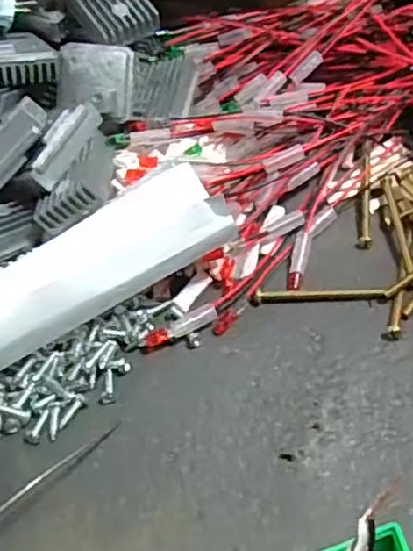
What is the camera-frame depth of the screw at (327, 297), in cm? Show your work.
Edges: (253, 298), (384, 293)
Physical span across the view ≈ 5.4 cm
Apparent span = √((384 − 253)² + (298 − 293)²) = 131 px
Focal length ≈ 640 px
Distance from the camera = focal length × physical span / apparent span = 640 × 5.4 / 131 = 26.4 cm
